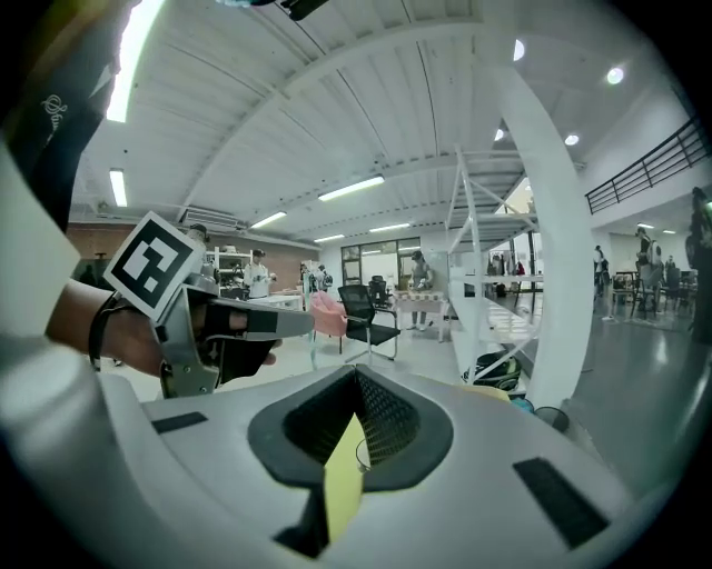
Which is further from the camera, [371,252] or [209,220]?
[371,252]

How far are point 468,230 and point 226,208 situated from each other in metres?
4.718

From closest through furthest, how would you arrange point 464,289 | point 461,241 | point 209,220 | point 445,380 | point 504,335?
point 504,335 → point 445,380 → point 461,241 → point 209,220 → point 464,289

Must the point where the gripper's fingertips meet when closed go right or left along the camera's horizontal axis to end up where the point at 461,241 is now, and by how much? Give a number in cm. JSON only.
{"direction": "right", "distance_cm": 124.0}

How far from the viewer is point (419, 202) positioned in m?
3.874

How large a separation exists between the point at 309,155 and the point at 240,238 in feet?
12.622

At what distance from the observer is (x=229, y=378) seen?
0.486ft

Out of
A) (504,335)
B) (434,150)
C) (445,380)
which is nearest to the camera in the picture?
(504,335)

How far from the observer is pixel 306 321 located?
17.1 centimetres

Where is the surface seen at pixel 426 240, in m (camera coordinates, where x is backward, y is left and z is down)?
(-5.063, -2.347, -1.386)

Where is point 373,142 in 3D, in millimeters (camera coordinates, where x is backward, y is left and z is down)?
(-1900, -268, -1940)

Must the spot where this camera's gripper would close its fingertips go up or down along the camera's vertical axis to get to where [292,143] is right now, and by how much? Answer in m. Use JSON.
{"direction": "up", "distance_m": 1.936}

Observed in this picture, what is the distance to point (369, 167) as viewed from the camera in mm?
2473

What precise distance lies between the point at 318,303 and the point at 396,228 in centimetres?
379.0

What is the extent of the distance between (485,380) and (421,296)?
5.467 ft

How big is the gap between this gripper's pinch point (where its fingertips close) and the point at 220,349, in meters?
0.128

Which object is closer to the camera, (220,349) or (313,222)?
(220,349)

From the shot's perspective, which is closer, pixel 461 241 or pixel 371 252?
pixel 461 241

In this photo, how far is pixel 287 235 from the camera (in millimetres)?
5512

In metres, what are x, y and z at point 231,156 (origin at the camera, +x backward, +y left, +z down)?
(-1.732, 1.743, -1.828)

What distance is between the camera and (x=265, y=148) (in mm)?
1775

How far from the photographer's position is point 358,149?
203.0 centimetres

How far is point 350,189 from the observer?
2.518 meters

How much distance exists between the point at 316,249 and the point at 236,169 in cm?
387.6

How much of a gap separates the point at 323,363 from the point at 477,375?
173.6cm

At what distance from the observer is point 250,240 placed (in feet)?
15.936

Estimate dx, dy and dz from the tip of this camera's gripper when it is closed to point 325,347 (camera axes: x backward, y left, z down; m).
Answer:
(-2.482, 0.451, 0.979)
